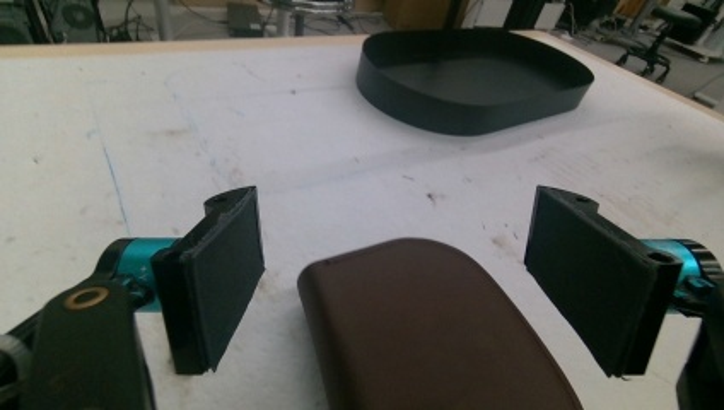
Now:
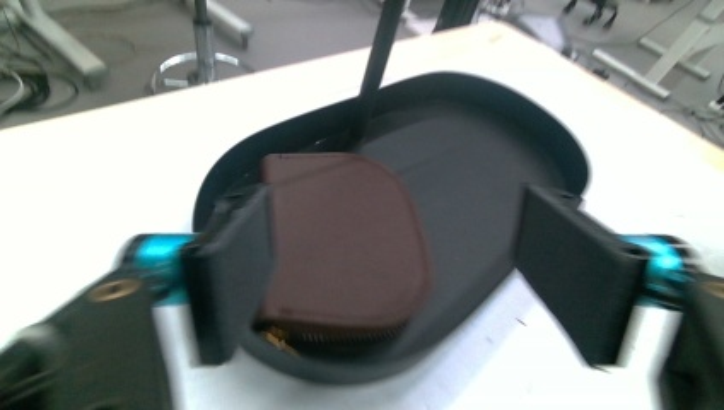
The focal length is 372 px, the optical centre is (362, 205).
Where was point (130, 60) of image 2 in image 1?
hidden
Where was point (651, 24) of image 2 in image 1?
[704, 81]
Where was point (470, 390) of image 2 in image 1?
[506, 150]
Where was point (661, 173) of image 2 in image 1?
[659, 107]
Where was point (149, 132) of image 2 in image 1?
[318, 42]
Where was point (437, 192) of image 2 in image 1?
[489, 87]
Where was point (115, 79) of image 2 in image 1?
hidden
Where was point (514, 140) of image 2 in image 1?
[544, 76]
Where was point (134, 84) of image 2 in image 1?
hidden
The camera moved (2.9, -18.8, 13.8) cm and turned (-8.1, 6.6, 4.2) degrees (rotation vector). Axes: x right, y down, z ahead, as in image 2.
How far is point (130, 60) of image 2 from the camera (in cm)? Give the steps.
In image 1: hidden, so can't triangulate
Estimated depth ≈ 129.1 cm
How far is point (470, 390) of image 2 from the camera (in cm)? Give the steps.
In image 1: (506, 150)
Lens distortion: small
Without the rotation = (506, 150) rotated by (8.1, -6.6, -4.2) degrees = (456, 89)
Disparity in y = 89 − 390 = -301 px
Pixels from centre = 89 − 205 = -116 px
Depth = (focal length × move down − pixels from centre × move ahead) ÷ disparity = (372 × (-18.8) − (-116) × 13.8) ÷ (-301) = (-6993.6 − (-1600.8)) ÷ (-301) = -5392.8 ÷ (-301) = 17.9 cm
